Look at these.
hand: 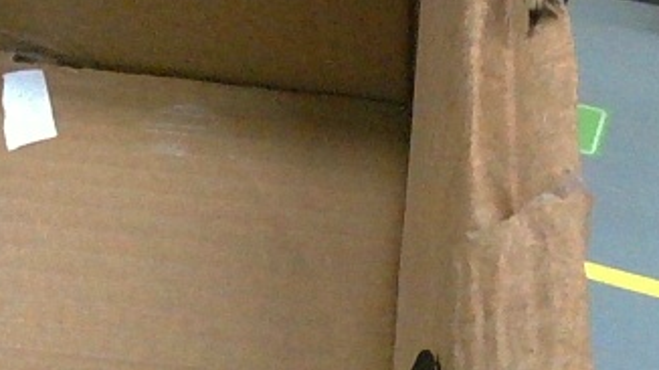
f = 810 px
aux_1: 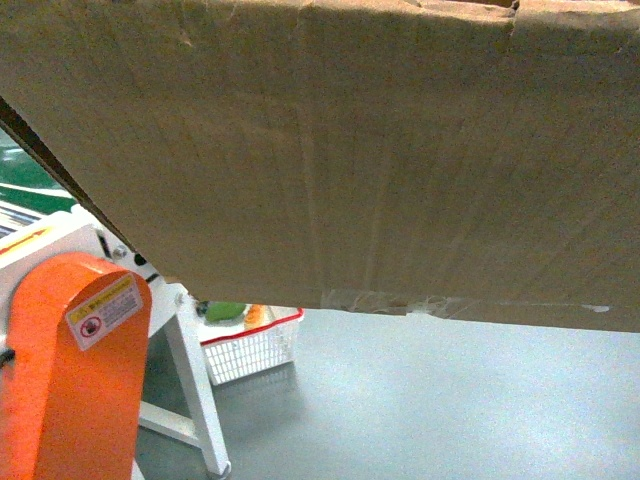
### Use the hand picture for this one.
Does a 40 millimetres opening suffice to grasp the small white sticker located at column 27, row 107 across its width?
yes

